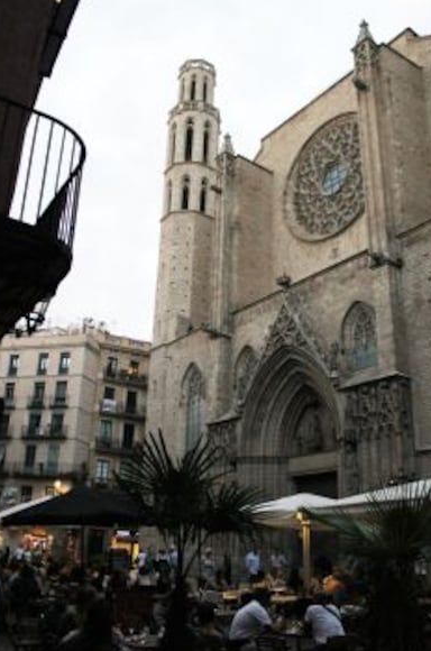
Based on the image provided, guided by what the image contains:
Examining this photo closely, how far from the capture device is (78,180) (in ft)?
20.7

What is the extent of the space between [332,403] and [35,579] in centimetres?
981

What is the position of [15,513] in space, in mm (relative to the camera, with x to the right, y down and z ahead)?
(-2856, 2679, 9288)

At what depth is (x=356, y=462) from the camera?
15909 mm

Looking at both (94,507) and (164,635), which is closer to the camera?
(164,635)

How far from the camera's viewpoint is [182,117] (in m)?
32.7

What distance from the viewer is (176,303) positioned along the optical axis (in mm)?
27574

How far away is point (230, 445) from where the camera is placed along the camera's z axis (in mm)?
20562

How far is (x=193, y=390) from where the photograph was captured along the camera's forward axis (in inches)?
979

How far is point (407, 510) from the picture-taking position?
503cm

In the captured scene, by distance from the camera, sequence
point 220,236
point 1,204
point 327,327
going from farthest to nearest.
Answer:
point 220,236 → point 327,327 → point 1,204

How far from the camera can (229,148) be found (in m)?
26.5

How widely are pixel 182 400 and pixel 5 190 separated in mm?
18465

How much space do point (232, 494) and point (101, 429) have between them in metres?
35.5

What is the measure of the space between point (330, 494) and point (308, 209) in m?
10.8

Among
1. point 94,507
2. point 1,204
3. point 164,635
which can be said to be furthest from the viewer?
point 94,507

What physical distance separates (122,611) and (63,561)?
6.80m

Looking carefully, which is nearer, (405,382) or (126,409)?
(405,382)

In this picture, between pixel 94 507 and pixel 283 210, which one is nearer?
pixel 94 507

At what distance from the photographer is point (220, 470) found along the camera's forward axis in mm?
21190

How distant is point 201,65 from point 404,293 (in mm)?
22858

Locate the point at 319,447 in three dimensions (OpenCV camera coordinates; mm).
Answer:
(3041, 3568, 19200)

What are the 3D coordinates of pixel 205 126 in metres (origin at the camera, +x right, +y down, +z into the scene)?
(-0.48, -9.91, 32.69)
